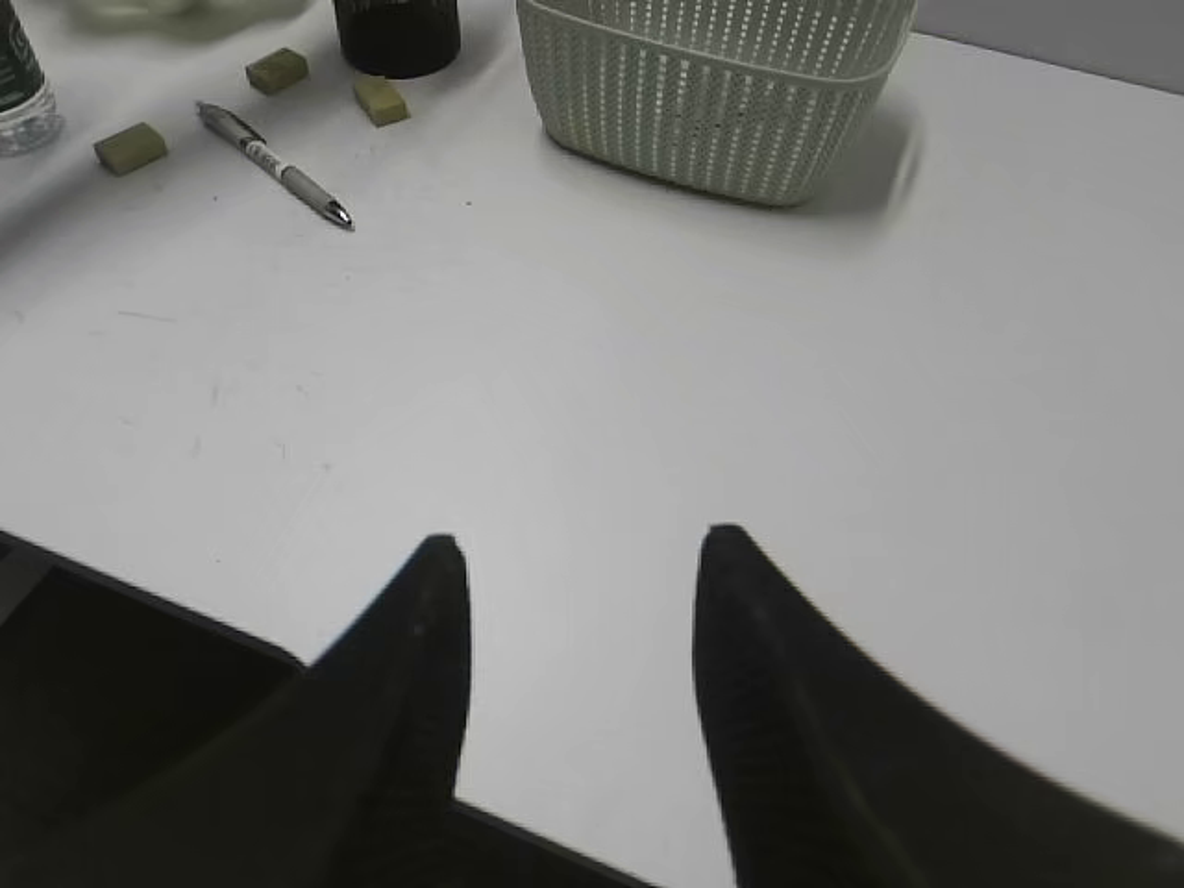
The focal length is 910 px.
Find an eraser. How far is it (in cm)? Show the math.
Pixel: (130, 150)
Edges: (101, 164), (160, 134)
Apparent span = sqrt((160 - 101)^2 + (164 - 134)^2) = 66 px
Physical span: about 3.6 cm
Depth = focal length * physical span / apparent span = 910 * 3.6 / 66 = 49.6 cm
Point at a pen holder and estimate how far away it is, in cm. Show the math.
Pixel: (398, 28)
Edges: (339, 39), (459, 39)
Apparent span = 459 - 339 = 120 px
Physical span: about 7.6 cm
Depth = focal length * physical span / apparent span = 910 * 7.6 / 120 = 57.6 cm
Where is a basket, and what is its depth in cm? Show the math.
Pixel: (713, 95)
Edges: (535, 104), (874, 104)
Apparent span = 874 - 535 = 339 px
Physical span: about 18.6 cm
Depth = focal length * physical span / apparent span = 910 * 18.6 / 339 = 49.9 cm
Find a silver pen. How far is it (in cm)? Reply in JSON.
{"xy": [274, 165], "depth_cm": 52.0}
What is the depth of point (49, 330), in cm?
44.3
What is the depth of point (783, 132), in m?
0.47
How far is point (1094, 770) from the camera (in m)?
0.33
